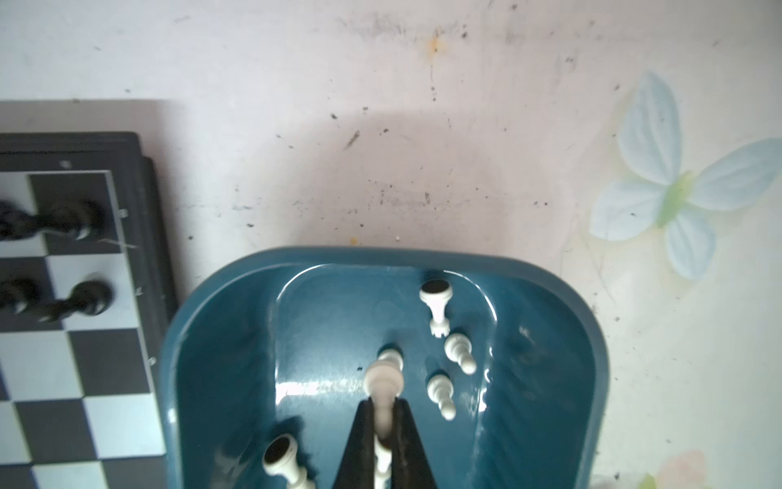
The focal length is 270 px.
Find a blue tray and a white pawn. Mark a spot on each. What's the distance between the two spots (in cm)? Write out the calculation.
Blue tray: pixel (278, 331), depth ~ 15.9 cm
White pawn: pixel (438, 388), depth ~ 16.5 cm
Offset in the image plane ~ 10.0 cm
Depth offset = 16.5 - 15.9 = 0.6 cm
Distance = sqrt(offset in the image plane**2 + depth offset**2) = sqrt(10.0**2 + 0.6**2) = 10.0 cm
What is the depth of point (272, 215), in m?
0.150
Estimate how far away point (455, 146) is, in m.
0.148
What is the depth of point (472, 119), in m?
0.146
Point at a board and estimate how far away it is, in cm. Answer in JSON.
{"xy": [80, 415], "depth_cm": 14.6}
